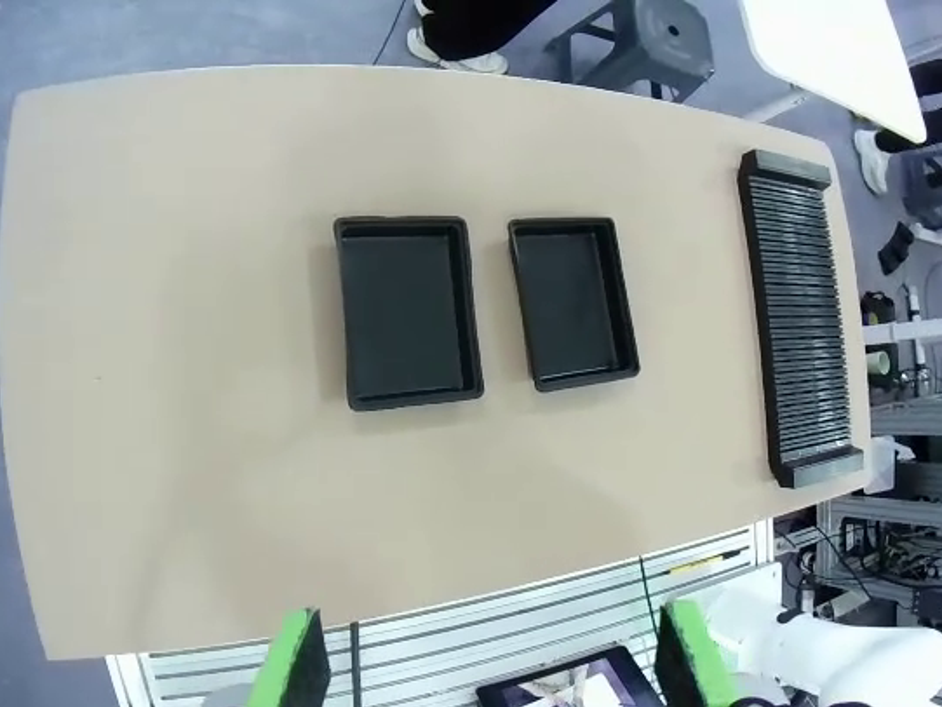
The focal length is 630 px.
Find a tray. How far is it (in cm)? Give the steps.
Position in the image: (578, 326)
Endpoints: (559, 219), (587, 384)
Size in pixels = √((587 - 559)² + (384 - 219)²) = 167 px
Physical size ≈ 18.8 cm
Distance from the camera = focal length × physical size / size in pixels = 630 × 18.8 / 167 = 70.9 cm
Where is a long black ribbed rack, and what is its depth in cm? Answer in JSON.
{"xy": [779, 187], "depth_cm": 81.5}
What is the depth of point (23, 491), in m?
0.487
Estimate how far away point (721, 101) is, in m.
1.979
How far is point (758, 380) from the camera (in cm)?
82.6
